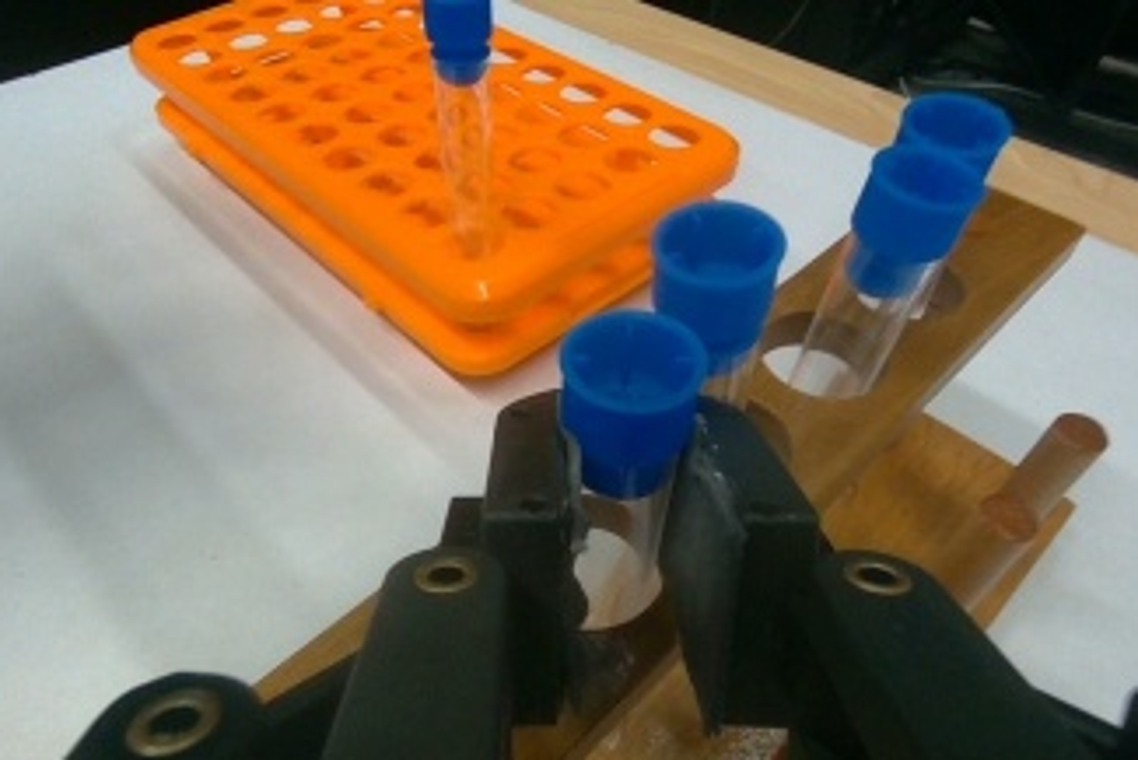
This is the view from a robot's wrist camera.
Query: The blue cap located at 632,358: how wide?
Result: ~13 millimetres.
Query: Which lies at the greater depth: the orange rack or the blue cap located at 632,358?
Result: The orange rack.
